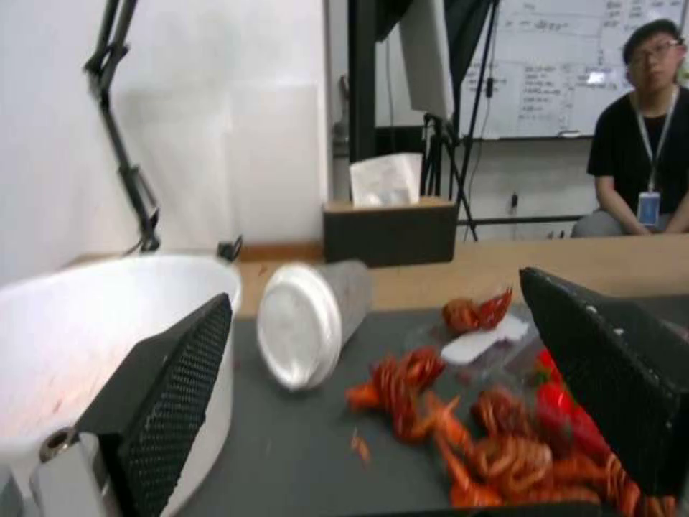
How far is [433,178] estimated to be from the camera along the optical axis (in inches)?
90.36

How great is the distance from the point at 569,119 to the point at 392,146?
121.8cm

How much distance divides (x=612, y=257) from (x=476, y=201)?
7.377 feet

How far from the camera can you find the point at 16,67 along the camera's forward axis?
605 millimetres

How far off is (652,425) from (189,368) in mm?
106

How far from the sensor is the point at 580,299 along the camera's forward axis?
0.094 meters

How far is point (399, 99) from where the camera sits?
2601 mm

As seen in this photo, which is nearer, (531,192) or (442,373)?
(442,373)

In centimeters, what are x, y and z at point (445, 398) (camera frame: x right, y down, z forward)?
(9.1, 9.2, 31.2)

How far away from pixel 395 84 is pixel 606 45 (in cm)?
138.7

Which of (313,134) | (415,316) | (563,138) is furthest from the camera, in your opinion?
(563,138)

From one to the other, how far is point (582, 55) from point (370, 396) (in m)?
2.775

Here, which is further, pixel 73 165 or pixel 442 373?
pixel 73 165

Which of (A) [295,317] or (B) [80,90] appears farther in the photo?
(B) [80,90]

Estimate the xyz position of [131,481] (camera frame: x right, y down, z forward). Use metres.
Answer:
(-0.041, 0.032, 0.068)

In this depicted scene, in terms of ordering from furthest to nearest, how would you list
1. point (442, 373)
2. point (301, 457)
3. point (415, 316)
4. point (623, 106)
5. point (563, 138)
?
point (563, 138)
point (623, 106)
point (415, 316)
point (442, 373)
point (301, 457)

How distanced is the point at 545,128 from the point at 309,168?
237.0 centimetres

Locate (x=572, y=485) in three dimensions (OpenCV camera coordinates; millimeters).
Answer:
(144, 106, 218)

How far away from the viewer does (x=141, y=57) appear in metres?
0.615

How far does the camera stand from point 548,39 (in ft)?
7.466

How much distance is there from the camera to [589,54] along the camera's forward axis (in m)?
2.302

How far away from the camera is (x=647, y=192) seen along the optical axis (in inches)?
65.01

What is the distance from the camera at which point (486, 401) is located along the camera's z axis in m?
0.275
